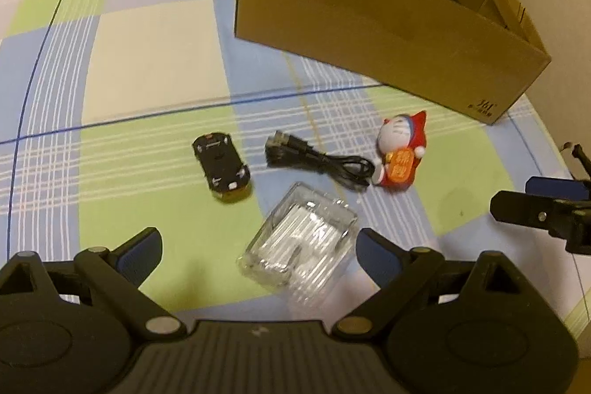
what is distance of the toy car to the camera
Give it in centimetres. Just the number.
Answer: 25.6
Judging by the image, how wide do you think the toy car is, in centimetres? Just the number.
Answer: 3.2
